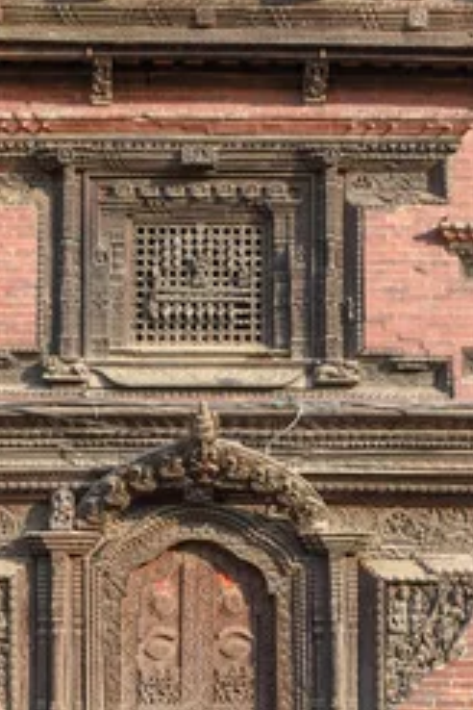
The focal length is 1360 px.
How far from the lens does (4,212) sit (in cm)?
990

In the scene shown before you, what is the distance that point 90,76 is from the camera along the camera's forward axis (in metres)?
10.0

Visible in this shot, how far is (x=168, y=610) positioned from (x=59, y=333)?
2.12m

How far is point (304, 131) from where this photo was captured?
10088 mm

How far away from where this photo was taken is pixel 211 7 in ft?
32.4

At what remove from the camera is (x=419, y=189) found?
10105 mm

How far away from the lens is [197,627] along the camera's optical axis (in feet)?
31.2

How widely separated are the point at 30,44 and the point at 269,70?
1.73 metres

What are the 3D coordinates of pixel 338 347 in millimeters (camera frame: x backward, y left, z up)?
(-9764, -728, 45)

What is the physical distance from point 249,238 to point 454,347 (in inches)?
66.5

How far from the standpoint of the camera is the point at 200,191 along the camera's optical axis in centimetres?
1002

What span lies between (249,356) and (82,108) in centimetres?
219

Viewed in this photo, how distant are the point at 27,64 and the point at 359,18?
2.40 m

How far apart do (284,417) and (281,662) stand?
1.72m

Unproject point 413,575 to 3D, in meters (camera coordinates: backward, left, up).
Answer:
(-9.53, -1.25, -1.56)

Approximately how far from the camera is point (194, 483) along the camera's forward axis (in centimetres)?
943

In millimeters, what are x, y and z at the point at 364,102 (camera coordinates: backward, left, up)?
(-10197, -937, 1837)

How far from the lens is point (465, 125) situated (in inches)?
399
